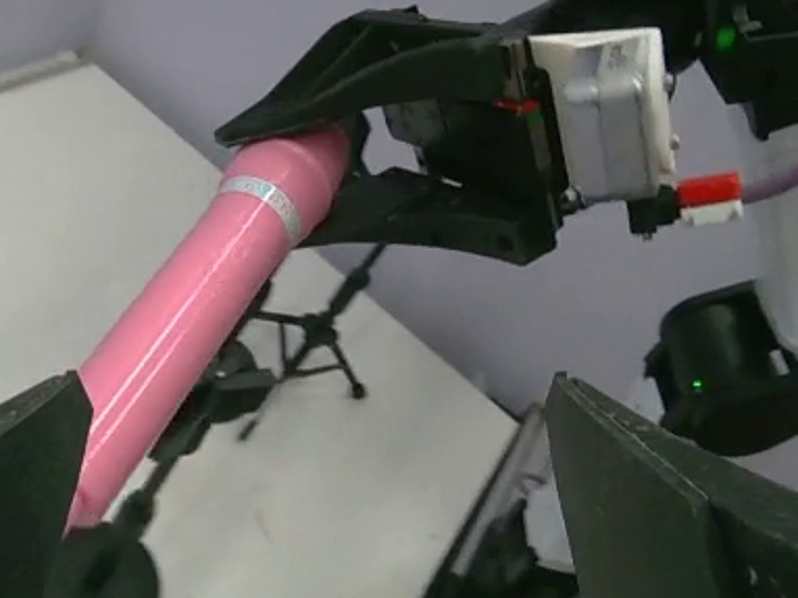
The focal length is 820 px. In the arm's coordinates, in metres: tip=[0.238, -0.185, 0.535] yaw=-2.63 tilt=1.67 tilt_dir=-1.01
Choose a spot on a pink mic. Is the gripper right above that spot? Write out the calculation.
Pink mic: at (282, 184)
Going straight down, the gripper lands: below the image
Gap right in the image ≈ 0.018 m
Gap up in the image ≈ 0.164 m
Image right, in the arm's axes = (cos(yaw), sin(yaw)) = (cos(-2.63), sin(-2.63)) = (-0.872, -0.490)
Image up, in the arm's axes = (-sin(yaw), cos(yaw)) = (0.490, -0.872)
Move = gap right * image right + gap up * image up = 0.018 * (-0.872, -0.490) + 0.164 * (0.490, -0.872) = (0.065, -0.152) m
Target = tip + move = (0.238, -0.185) + (0.065, -0.152) = (0.303, -0.337) m
Length of the move = sqrt(0.065^2 + (-0.152)^2) = 0.165 m
Lined up (within 0.02 m)? 0.165 >= 0.02, so no
